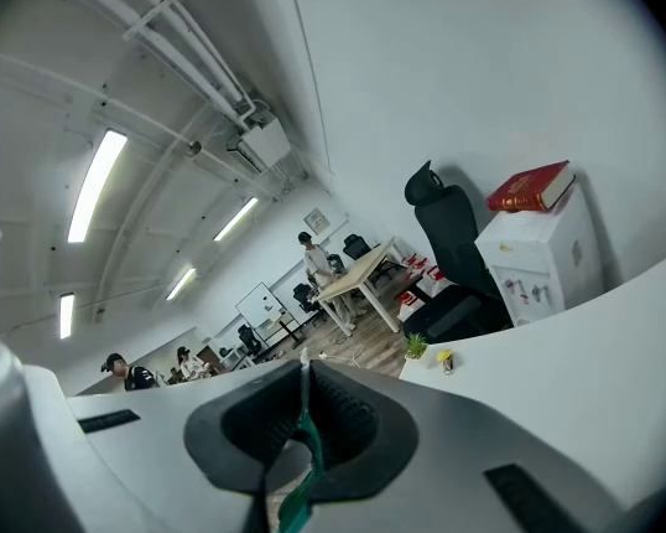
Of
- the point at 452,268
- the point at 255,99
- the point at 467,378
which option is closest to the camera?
the point at 467,378

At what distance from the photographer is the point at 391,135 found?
3.378 feet

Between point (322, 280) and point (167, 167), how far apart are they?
2875 mm

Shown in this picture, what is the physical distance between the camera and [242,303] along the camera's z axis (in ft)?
16.540

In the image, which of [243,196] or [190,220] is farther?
[243,196]

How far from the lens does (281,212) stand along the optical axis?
484.3cm

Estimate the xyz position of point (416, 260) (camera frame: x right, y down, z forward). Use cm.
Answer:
(89.0, -6.0, 194.7)

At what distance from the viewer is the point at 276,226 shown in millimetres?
4872

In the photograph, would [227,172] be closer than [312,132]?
No

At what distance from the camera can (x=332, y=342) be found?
2.964 meters

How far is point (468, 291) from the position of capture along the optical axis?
3.411 ft

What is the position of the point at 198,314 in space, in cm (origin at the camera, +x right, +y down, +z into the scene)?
(-434.4, 157.7, 509.9)

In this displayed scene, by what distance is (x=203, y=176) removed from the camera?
2.580 m

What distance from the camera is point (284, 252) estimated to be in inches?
194.73

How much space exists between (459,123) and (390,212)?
155.2 centimetres

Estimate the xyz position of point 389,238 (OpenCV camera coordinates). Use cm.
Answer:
(91.7, -45.0, 301.5)

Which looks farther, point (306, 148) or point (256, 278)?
point (256, 278)

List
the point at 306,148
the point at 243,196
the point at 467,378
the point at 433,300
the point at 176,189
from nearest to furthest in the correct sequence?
the point at 467,378
the point at 433,300
the point at 176,189
the point at 306,148
the point at 243,196

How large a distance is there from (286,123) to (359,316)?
3446 mm

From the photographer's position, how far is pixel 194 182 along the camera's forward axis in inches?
100.00

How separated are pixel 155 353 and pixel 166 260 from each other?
9.712ft

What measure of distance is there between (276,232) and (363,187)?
3.232 m

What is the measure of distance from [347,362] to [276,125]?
322.9 cm
